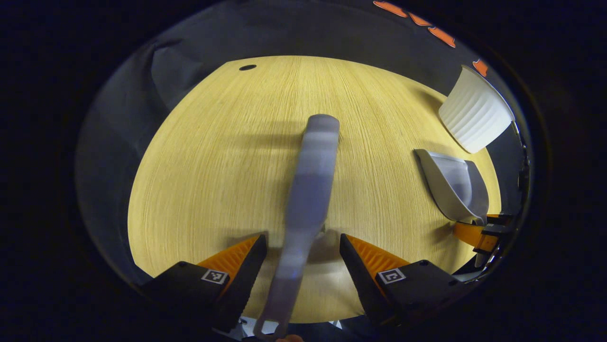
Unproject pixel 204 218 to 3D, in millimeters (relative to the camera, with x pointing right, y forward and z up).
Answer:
(-129, 156, -68)

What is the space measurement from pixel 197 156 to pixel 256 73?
333mm

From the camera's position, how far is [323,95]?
0.921 ft

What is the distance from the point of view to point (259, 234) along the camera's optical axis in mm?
154

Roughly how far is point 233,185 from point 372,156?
0.206 meters

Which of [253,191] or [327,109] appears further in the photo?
[327,109]

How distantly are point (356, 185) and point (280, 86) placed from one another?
0.964 feet

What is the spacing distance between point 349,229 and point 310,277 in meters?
0.081

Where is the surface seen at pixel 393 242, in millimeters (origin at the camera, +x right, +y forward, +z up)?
(119, 152, -106)

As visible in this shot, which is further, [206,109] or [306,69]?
[306,69]

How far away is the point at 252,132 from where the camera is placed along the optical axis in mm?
223

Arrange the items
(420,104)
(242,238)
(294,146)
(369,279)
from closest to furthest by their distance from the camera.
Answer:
(369,279), (242,238), (294,146), (420,104)

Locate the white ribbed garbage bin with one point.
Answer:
[473, 116]

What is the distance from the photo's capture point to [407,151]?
221mm

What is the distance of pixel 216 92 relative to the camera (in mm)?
285

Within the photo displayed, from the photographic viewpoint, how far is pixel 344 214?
170mm

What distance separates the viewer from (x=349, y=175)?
0.641ft

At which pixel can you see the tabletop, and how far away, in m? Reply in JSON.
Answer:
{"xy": [213, 162], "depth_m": 0.194}

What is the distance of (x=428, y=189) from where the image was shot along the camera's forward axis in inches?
7.40
